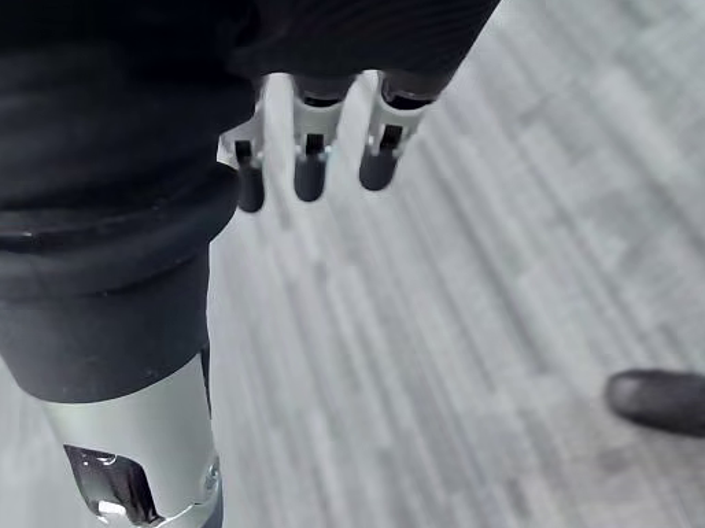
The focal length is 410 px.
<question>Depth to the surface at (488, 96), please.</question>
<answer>Approximately 67.6 centimetres.</answer>
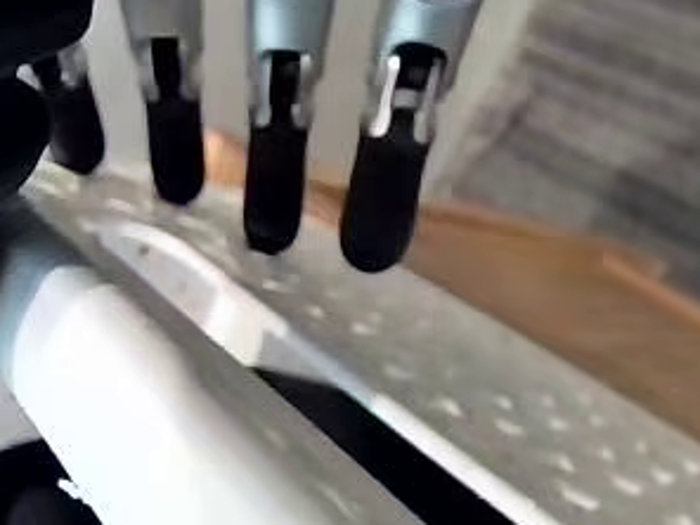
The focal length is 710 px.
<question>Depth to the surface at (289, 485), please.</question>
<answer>Approximately 6.6 centimetres.</answer>
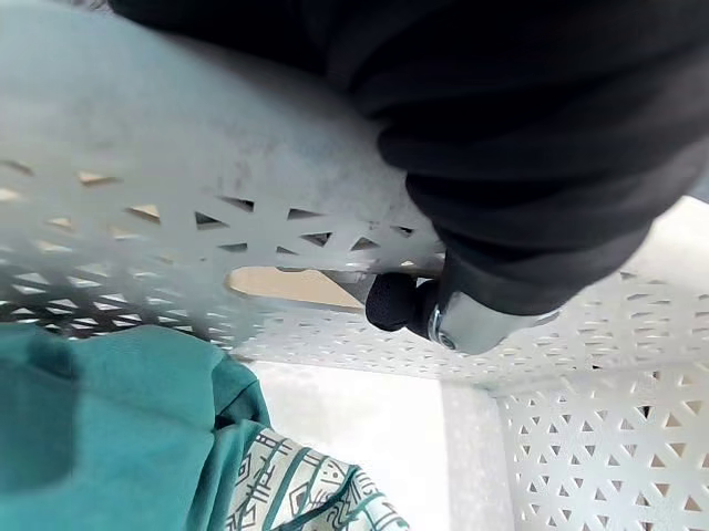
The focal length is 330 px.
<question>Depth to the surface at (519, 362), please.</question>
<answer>Approximately 20.3 centimetres.</answer>
